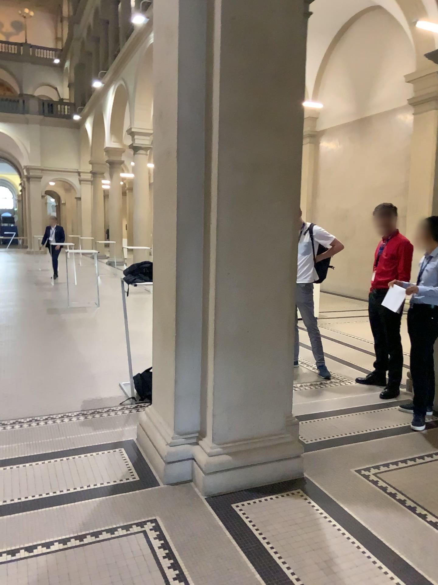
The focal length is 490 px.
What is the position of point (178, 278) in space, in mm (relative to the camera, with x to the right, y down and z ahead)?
(-260, -47, 3143)

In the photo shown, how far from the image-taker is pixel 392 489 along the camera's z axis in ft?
9.80

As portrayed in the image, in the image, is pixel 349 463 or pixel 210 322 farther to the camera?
pixel 349 463

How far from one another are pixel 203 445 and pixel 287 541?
81 centimetres

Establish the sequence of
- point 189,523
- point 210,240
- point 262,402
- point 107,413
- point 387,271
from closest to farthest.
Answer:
point 189,523 → point 210,240 → point 262,402 → point 107,413 → point 387,271

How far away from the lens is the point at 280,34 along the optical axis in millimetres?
2904

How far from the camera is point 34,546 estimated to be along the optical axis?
2414 mm

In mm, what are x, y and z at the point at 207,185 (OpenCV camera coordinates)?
(-63, -606, 2922)

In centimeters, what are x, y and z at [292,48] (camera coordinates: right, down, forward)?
(46, -149, 304)

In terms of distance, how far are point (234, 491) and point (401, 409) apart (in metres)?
2.05

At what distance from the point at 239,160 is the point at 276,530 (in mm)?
2060

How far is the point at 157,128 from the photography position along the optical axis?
10.6ft

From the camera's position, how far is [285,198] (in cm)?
315

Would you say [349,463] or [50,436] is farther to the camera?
[50,436]

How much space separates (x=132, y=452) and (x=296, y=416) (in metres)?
1.46

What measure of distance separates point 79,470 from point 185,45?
2749 millimetres

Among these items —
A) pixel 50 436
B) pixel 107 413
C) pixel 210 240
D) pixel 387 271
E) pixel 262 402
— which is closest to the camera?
pixel 210 240

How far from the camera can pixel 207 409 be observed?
3.06 metres

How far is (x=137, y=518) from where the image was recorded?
2.65 m

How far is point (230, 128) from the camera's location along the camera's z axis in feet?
9.25

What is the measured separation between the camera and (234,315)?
2969 mm

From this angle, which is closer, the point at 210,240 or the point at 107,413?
the point at 210,240

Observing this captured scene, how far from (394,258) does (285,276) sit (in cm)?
192
